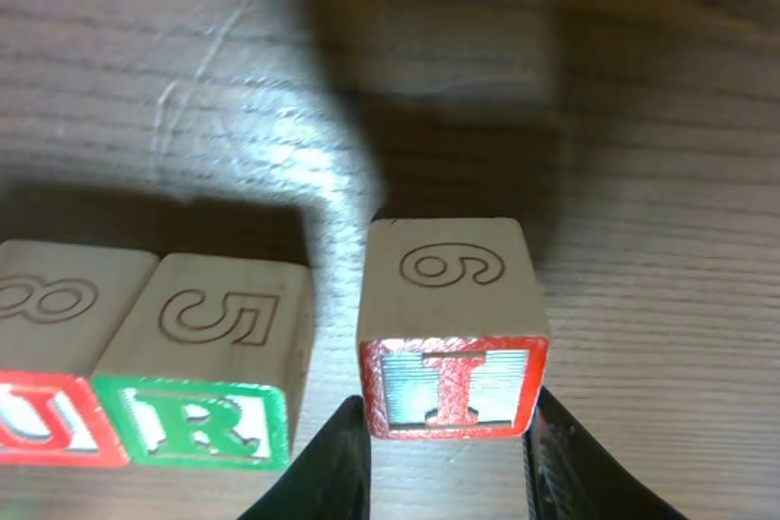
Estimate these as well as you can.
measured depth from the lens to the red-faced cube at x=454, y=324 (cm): 7
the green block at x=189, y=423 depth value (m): 0.08
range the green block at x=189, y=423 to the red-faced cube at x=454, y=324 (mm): 51
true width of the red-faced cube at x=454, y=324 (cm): 3
